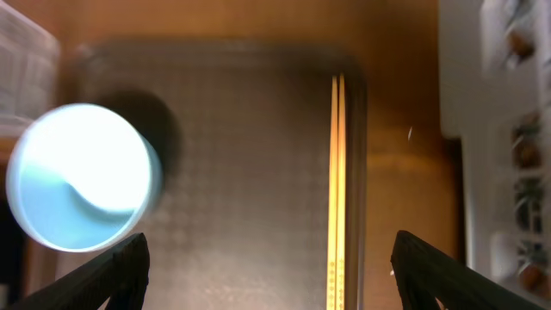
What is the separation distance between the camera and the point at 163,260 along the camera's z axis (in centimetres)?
26.3

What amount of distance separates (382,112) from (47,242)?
0.31 meters

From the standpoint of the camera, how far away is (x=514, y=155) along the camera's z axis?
184 millimetres

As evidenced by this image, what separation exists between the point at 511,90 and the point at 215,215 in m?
0.25

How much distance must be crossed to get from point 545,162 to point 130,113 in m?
0.33

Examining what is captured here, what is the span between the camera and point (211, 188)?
26.7cm

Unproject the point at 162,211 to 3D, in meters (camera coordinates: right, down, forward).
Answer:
(-0.106, 0.055, 0.268)

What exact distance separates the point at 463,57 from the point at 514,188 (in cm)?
11.6

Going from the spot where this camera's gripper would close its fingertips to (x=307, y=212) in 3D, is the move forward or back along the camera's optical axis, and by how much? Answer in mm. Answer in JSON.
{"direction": "forward", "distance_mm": 165}

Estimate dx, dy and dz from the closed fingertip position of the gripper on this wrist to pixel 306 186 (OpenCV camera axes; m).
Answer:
(0.032, -0.004, 0.168)

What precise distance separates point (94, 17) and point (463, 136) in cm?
37.8

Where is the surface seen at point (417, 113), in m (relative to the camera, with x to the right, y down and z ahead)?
(0.137, -0.039, 0.265)

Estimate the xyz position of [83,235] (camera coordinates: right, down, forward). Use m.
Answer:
(-0.164, 0.071, 0.239)

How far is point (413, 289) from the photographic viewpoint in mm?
86

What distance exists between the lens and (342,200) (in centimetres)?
25.3

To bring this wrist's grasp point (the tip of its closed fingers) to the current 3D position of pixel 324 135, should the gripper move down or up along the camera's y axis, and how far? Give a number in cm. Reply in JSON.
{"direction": "up", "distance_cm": 5.2}

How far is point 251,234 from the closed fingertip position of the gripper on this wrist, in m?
0.17

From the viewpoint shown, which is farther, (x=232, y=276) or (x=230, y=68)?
(x=230, y=68)

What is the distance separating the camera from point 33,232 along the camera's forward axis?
0.738 feet

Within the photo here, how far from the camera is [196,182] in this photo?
26.9 cm

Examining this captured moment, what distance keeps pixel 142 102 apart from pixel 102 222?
0.12 m

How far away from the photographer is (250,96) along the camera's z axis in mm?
274

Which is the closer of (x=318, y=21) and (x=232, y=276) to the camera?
(x=232, y=276)

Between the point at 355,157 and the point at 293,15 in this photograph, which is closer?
the point at 355,157

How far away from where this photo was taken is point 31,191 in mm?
237
